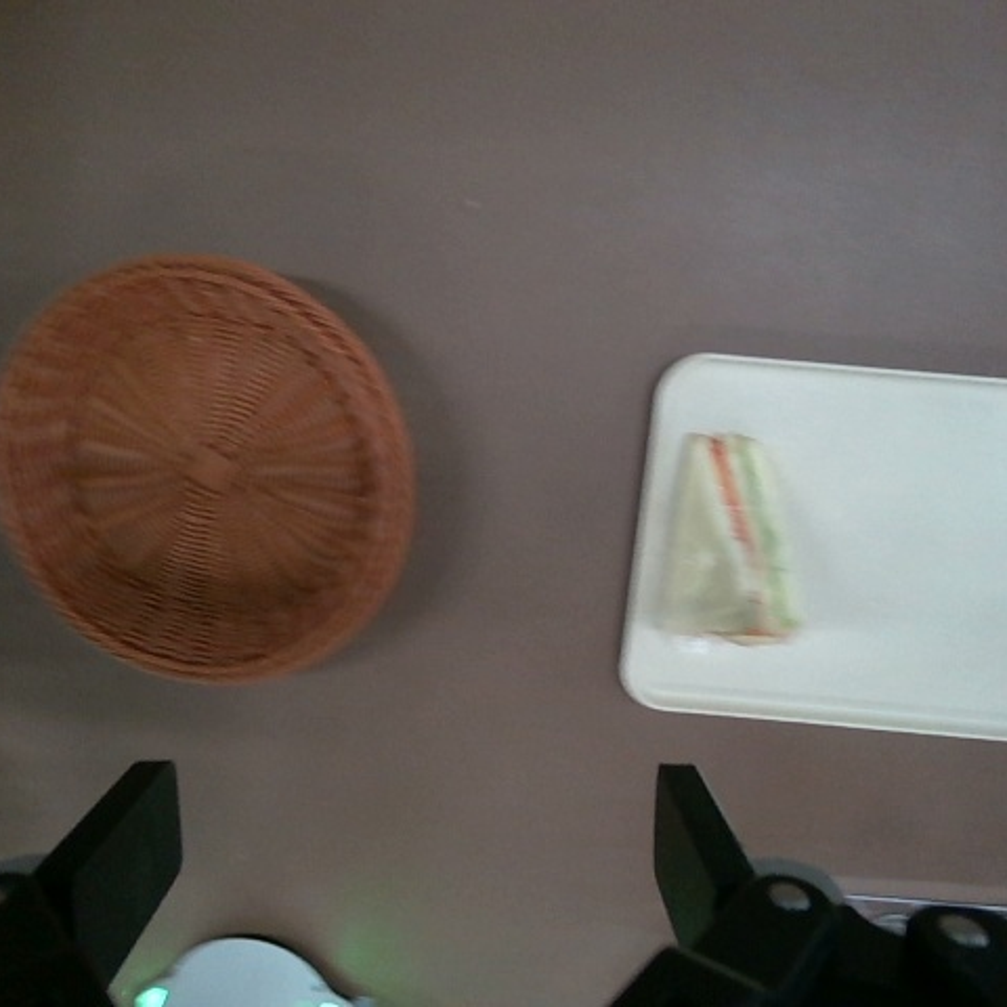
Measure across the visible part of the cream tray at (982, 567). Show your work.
Actual size ≈ 26.7 cm
Edges: (879, 728), (908, 372)
Size in the image = √((908 - 879)² + (728 - 372)²) = 357 px
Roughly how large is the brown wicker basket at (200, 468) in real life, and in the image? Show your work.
Actual size ≈ 29.3 cm
Edges: (63, 296), (344, 640)
Size in the image = √((344 - 63)² + (640 - 296)²) = 444 px
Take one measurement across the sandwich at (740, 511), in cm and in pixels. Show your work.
Actual size ≈ 14.0 cm
Edges: (724, 638), (750, 438)
Size in the image = √((750 - 724)² + (638 - 438)²) = 202 px
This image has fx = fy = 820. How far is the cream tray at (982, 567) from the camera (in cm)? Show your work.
Distance from the camera = focal length · actual size / size in the image = 820 · 26.7 / 357 = 61.3 cm
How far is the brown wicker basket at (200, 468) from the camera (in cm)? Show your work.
Distance from the camera = focal length · actual size / size in the image = 820 · 29.3 / 444 = 54.1 cm
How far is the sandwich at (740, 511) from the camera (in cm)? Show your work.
Distance from the camera = focal length · actual size / size in the image = 820 · 14.0 / 202 = 56.8 cm
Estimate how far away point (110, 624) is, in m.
0.59
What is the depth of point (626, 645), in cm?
61.1
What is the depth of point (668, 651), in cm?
61.1
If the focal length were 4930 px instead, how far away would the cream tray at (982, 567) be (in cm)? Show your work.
Distance from the camera = focal length · actual size / size in the image = 4930 · 26.7 / 357 = 368.7 cm
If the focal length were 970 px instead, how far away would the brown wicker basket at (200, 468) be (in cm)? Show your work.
Distance from the camera = focal length · actual size / size in the image = 970 · 29.3 / 444 = 64.0 cm
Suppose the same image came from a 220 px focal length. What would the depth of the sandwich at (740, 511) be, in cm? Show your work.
Distance from the camera = focal length · actual size / size in the image = 220 · 14.0 / 202 = 15.2 cm
